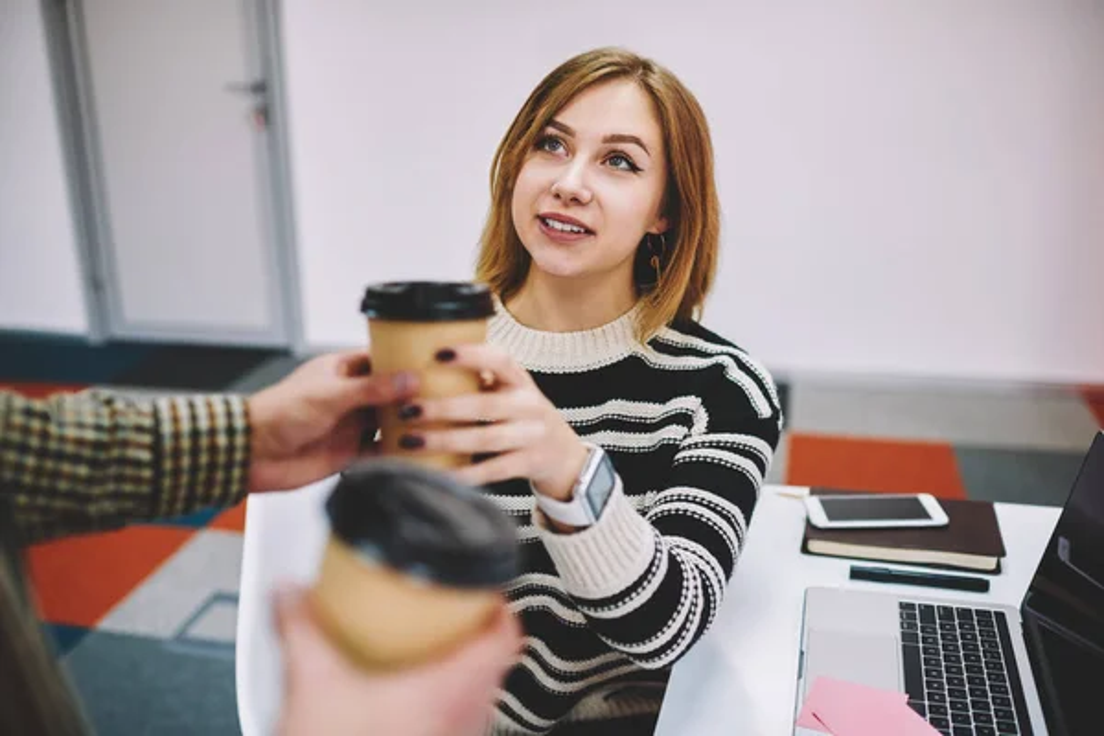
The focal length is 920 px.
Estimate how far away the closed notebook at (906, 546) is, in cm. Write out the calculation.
Edges: (805, 520), (1003, 541)
Physical span: about 26.9 cm
Apparent span = sqrt((1003 - 805)^2 + (541 - 520)^2) = 199 px
Distance from the camera = focal length * physical span / apparent span = 920 * 26.9 / 199 = 124.4 cm
